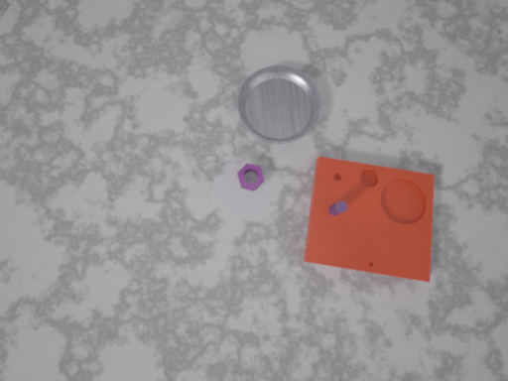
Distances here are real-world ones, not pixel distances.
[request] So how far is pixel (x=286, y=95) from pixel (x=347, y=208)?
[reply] 5.9 inches
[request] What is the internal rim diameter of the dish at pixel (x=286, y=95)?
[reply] 3.6 inches
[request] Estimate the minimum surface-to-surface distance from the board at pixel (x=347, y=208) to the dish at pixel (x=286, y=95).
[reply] 1.1 inches
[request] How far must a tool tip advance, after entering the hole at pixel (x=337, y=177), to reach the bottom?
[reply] 0.2 inches
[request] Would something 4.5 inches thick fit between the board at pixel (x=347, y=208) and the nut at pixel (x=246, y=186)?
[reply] No
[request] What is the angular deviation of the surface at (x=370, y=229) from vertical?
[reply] 90°
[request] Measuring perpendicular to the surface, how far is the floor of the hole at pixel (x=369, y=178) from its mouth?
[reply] 0.3 inches
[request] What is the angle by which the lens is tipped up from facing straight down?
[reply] 11°
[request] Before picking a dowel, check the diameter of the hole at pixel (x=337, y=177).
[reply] 0.3 inches
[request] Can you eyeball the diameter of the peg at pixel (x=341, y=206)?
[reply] 0.5 inches
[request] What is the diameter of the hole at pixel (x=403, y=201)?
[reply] 1.9 inches
